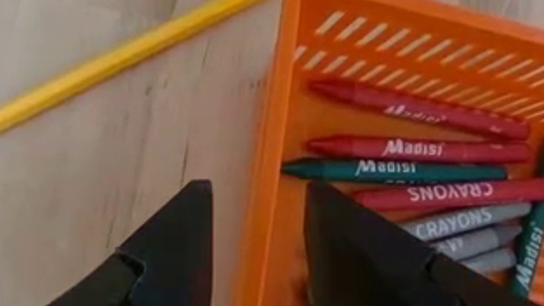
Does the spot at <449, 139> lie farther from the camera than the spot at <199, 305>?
Yes
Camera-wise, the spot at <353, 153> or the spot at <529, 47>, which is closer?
spot at <529, 47>
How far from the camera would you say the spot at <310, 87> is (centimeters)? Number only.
20.2
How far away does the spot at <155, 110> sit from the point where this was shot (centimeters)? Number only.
18.5
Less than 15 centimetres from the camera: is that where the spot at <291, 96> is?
No
